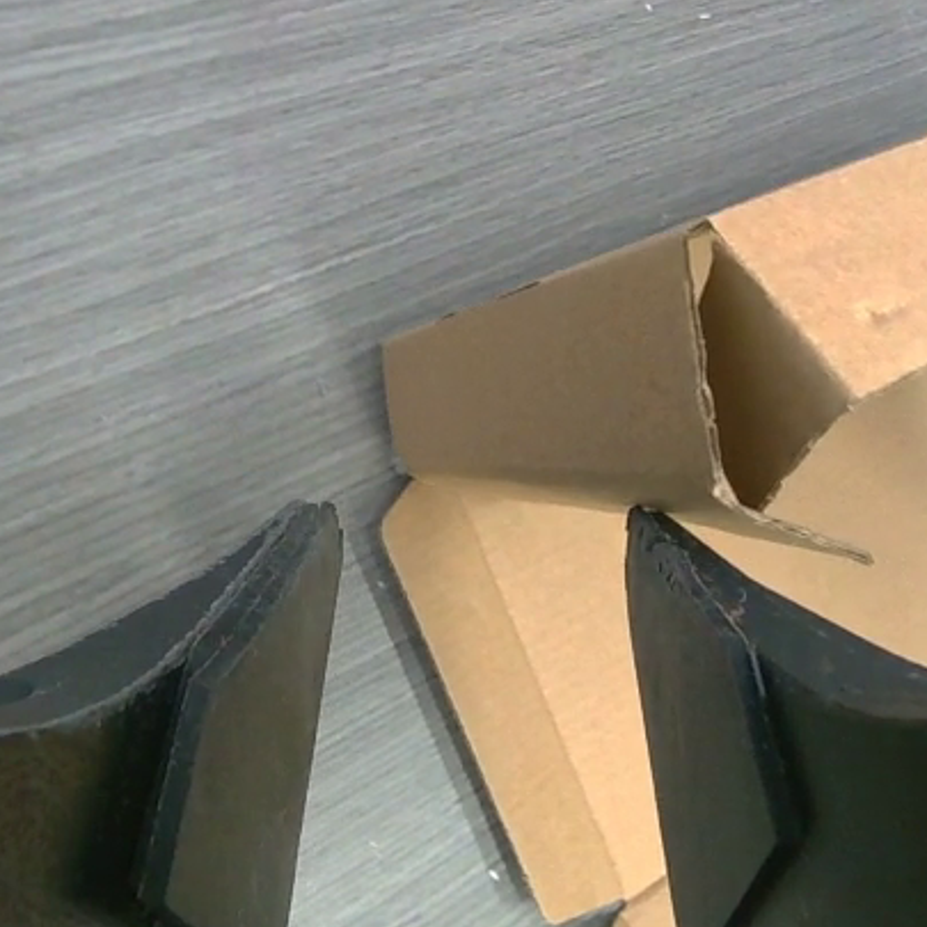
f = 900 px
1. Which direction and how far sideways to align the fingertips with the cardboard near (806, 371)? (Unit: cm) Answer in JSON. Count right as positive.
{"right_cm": 4.0}
